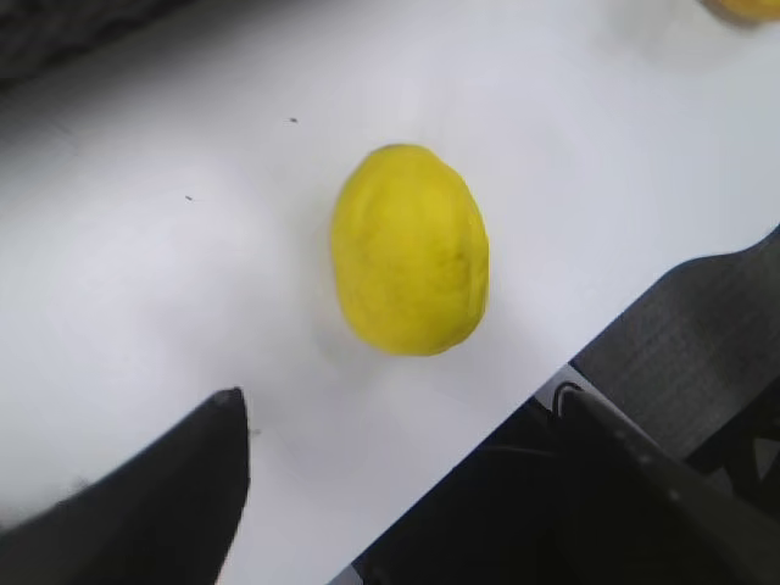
Would the jaws have to travel up or down in the wrist-cam image to be aimed directly at the lemon at pixel (x=407, y=230)?
Up.
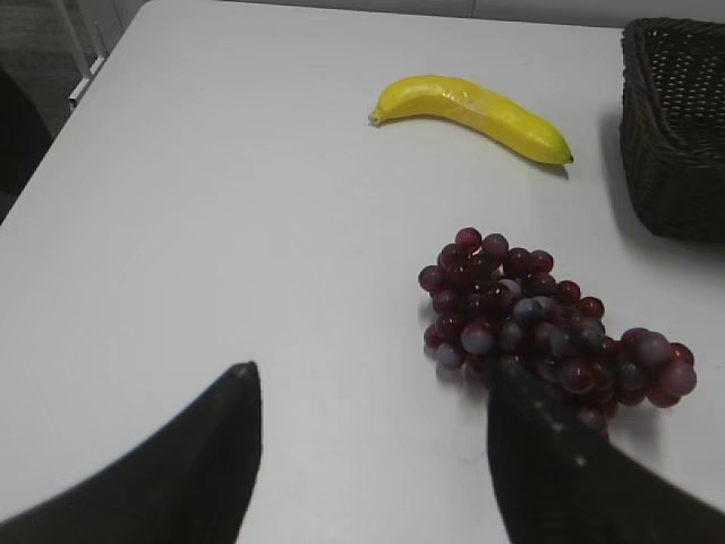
Would the jaws have to travel up or down in the wrist-cam image to be aimed directly at the basket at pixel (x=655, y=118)?
Up.
